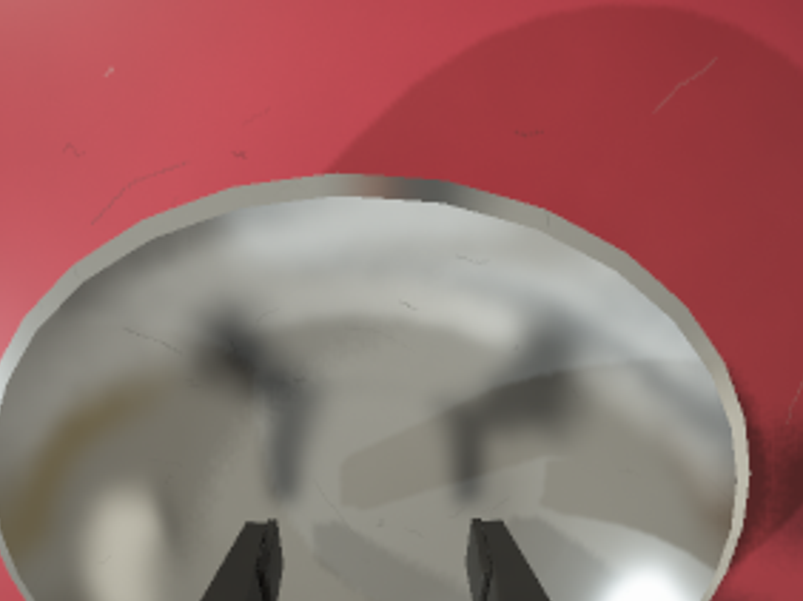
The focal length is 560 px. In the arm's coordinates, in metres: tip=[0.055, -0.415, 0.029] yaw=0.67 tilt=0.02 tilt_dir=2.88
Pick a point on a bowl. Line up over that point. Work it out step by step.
Bowl: at (365, 451)
Spot straight below the gripper: (374, 512)
Error right in the picture ≈ -0.002 m
Error up in the picture ≈ 0.018 m
Picture right, in the arm's axes = (cos(yaw), sin(yaw)) = (cos(0.67), sin(0.67)) = (0.784, 0.621)
Picture up, in the arm's axes = (-sin(yaw), cos(yaw)) = (-0.621, 0.784)
Move = error right * picture right + error up * picture up = -0.002 * (0.784, 0.621) + 0.018 * (-0.621, 0.784) = (-0.013, 0.013) m
Target = tip + move = (0.055, -0.415) + (-0.013, 0.013) = (0.042, -0.402) m
Length of the move = sqrt((-0.013)^2 + 0.013^2) = 0.018 m
Lined up before moving (within 0.02 m)? 0.018 < 0.02, so yes
